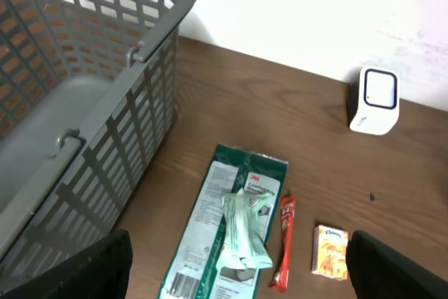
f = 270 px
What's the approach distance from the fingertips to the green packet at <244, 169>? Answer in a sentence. Only counting the approach direction, the green packet at <244, 169> is forward of the fingertip plane by 35.8 centimeters.
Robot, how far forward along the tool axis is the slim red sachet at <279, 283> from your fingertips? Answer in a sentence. Projected onto the approach axis, the distance from the fingertips to the slim red sachet at <279, 283> comes to 20.1 centimeters.
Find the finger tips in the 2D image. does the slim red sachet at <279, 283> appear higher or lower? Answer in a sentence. In the 2D image, the slim red sachet at <279, 283> appears lower than the finger tips.
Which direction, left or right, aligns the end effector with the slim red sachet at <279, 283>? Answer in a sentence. Horizontally, the slim red sachet at <279, 283> is offset from the gripper to the right.
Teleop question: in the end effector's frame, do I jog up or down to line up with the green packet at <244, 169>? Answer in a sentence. To aim directly at the green packet at <244, 169>, the end effector must shift, in its own frame, down.
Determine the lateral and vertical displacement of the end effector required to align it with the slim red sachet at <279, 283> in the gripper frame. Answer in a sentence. In the gripper's frame, pointing the fingers straight at the slim red sachet at <279, 283> calls for a shift of 6.3 centimeters right and 28.3 centimeters down.
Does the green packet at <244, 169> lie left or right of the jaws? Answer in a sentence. The side of the gripper that the green packet at <244, 169> is on is the right.
